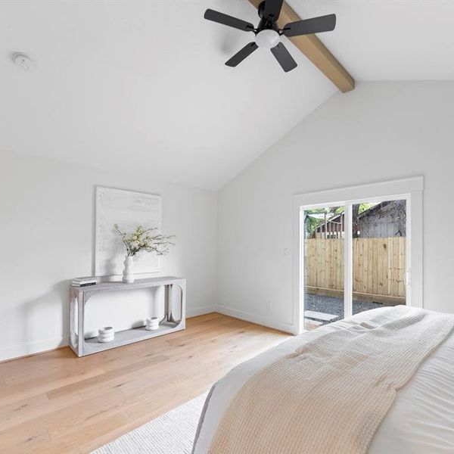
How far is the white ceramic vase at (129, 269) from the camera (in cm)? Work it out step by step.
Edges: (128, 255), (128, 283)
Actual size ≈ 34.5 cm
Size in pixels = 283 - 255 = 28 px
Focal length ≈ 290 px
Depth = focal length * actual size / size in pixels = 290 * 34.5 / 28 = 357.3 cm
